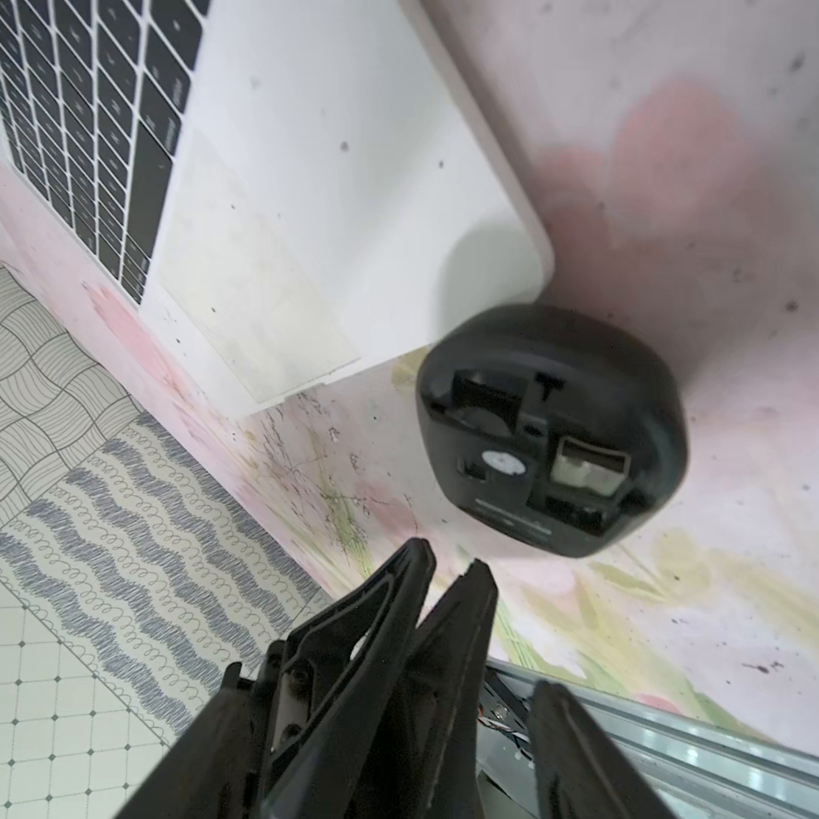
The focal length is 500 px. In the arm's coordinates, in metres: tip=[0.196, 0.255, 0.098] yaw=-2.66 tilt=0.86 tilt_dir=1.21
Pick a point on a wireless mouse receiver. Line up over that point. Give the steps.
Wireless mouse receiver: pixel (591, 463)
Spot straight below the gripper: (542, 501)
Gap right in the image ≈ 0.004 m
Gap up in the image ≈ 0.023 m
Image right, in the arm's axes = (cos(yaw), sin(yaw)) = (cos(-2.66), sin(-2.66)) = (-0.886, -0.463)
Image up, in the arm's axes = (-sin(yaw), cos(yaw)) = (0.463, -0.886)
Move = gap right * image right + gap up * image up = 0.004 * (-0.886, -0.463) + 0.023 * (0.463, -0.886) = (0.007, -0.022) m
New position = tip + move = (0.196, 0.255) + (0.007, -0.022) = (0.203, 0.233) m
Length of the move = sqrt(0.007^2 + (-0.022)^2) = 0.023 m
Lined up before moving (within 0.02 m)? 0.023 >= 0.02, so no
